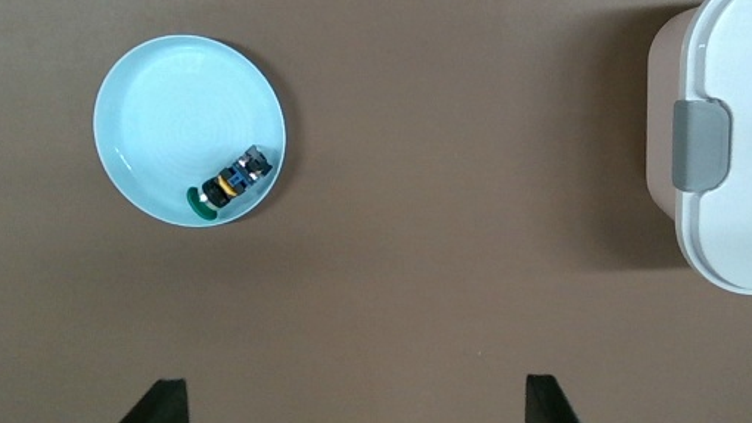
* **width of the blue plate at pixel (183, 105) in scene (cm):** 18.7
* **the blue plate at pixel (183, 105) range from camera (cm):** 55.5
